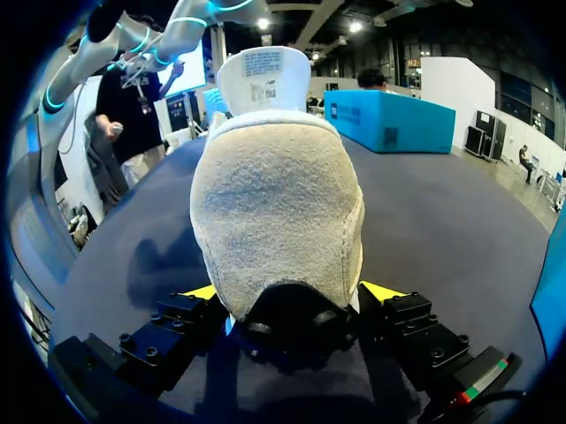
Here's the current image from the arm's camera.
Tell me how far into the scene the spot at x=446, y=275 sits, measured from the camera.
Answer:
Measured from the camera, the spot at x=446, y=275 is 120 millimetres away.
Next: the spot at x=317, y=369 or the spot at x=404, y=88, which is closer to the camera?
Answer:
Between the spot at x=404, y=88 and the spot at x=317, y=369, the nearer to the camera turns out to be the spot at x=317, y=369.
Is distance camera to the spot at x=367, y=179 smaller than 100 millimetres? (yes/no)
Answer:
no
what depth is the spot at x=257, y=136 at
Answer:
The estimated depth of the spot at x=257, y=136 from the camera is 60 millimetres.
